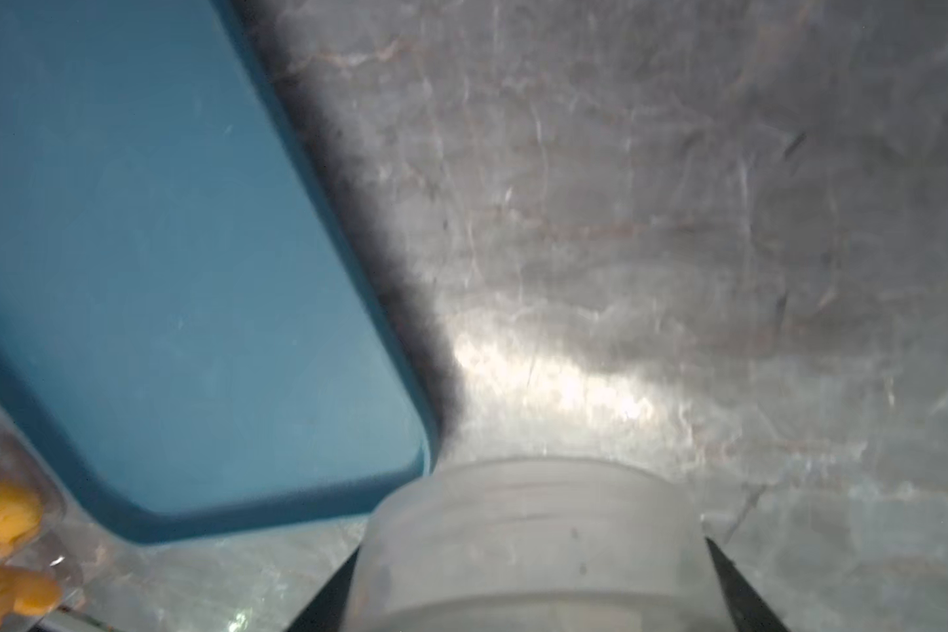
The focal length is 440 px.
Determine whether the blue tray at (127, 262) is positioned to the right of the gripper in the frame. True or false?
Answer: false
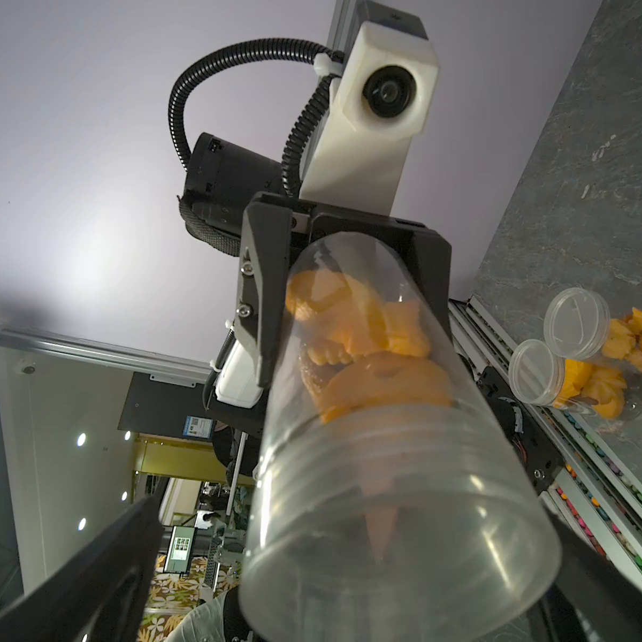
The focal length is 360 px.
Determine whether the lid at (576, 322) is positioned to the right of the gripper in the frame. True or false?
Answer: true
